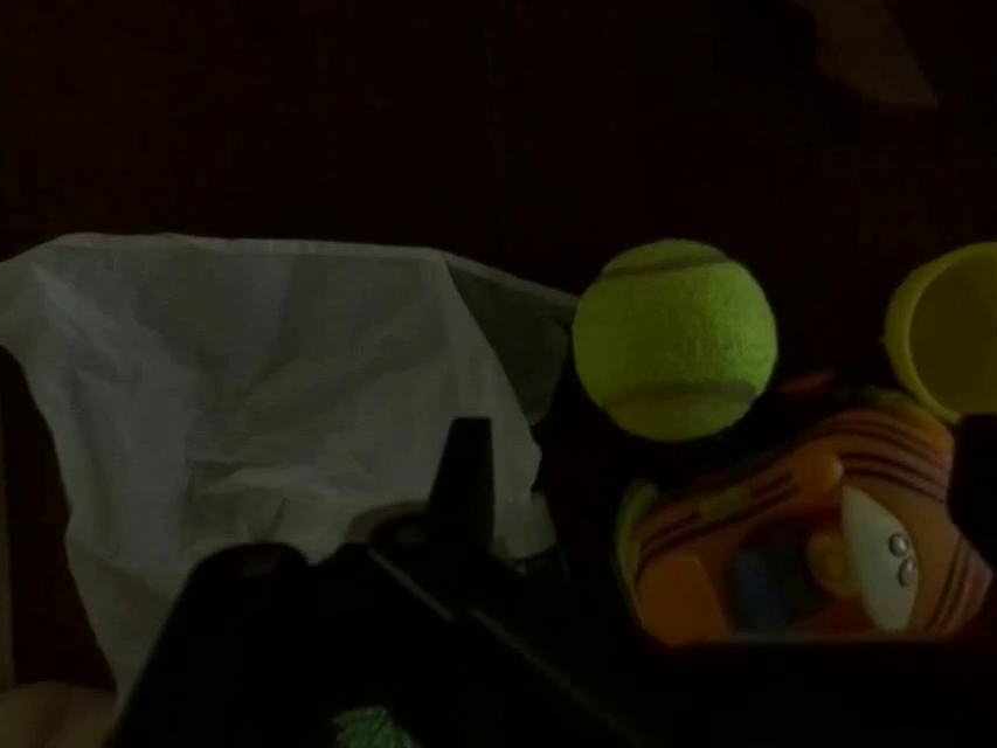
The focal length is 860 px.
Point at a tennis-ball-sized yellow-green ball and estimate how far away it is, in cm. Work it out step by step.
Location: (674, 339)
Endpoints: (611, 418), (739, 263)
Size in pixels = √((739 - 611)² + (418 - 263)²) = 201 px
True size ≈ 6.2 cm
Depth = focal length × true size / size in pixels = 860 × 6.2 / 201 = 26.5 cm
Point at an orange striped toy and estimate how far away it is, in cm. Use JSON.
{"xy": [807, 456], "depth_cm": 26.5}
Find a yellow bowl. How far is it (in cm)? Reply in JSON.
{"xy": [987, 333], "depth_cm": 28.9}
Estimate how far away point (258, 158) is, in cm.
29.8
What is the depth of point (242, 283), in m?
0.293
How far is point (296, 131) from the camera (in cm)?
29.8
